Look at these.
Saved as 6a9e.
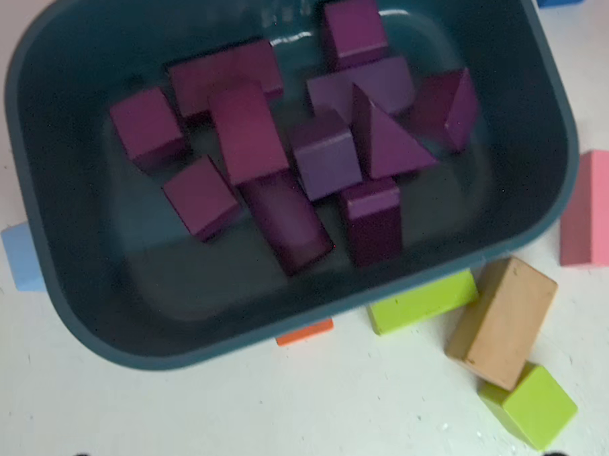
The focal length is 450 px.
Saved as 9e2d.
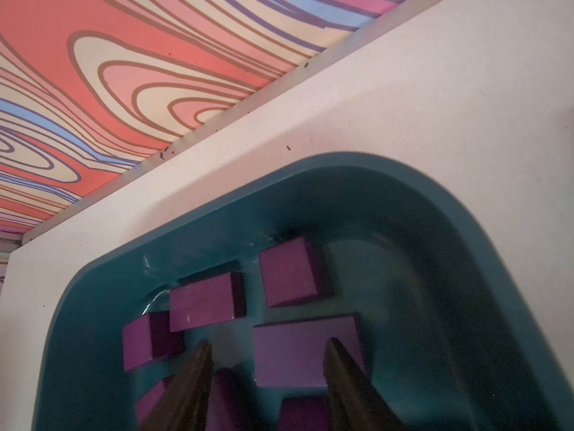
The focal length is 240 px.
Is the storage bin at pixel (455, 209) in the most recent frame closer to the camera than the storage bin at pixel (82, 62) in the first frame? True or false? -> True
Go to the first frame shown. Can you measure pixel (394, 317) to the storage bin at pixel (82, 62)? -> 20.3 cm
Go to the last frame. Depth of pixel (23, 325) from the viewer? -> 30.4 cm
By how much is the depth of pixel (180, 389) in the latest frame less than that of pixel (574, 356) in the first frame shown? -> 18.9 cm
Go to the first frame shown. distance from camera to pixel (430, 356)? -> 25.3 cm
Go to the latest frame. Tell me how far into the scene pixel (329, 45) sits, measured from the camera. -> 21.7 cm
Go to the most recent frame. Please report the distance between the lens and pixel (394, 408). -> 12.2 cm
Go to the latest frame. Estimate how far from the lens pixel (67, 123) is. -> 23.6 cm
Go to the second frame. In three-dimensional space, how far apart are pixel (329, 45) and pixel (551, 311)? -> 22.0 cm
